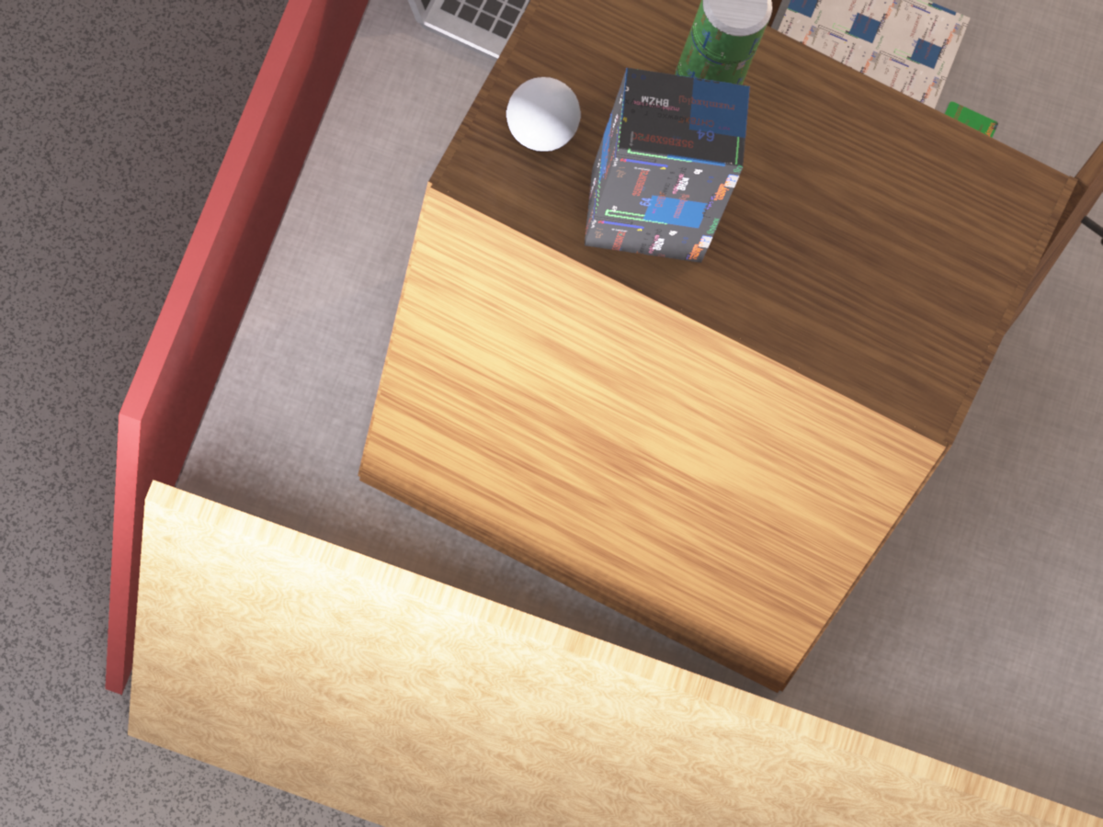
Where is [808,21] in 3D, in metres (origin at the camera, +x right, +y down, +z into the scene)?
(0.261, -0.398, 3.489)

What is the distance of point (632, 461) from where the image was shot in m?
2.924

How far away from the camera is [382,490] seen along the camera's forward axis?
3251 mm

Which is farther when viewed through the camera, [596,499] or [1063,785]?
[1063,785]

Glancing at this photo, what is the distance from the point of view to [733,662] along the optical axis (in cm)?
321.9

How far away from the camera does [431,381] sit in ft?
9.758

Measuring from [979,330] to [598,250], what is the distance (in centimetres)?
30.3

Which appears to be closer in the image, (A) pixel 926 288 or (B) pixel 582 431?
(A) pixel 926 288

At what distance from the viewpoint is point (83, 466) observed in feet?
12.917

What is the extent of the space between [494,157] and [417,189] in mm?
715

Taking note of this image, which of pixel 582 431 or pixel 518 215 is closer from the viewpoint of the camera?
pixel 518 215

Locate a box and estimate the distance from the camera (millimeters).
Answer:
[666,164], 2505 millimeters

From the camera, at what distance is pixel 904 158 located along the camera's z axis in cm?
271.4

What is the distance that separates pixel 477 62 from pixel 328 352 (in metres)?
0.352

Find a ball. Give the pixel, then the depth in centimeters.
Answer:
(543, 114), 262.5 centimeters

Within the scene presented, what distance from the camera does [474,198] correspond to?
2651mm

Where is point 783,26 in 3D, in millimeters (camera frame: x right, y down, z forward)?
(235, -393, 3484)

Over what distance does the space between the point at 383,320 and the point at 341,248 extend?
8.5cm

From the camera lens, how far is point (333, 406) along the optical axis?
10.763 feet
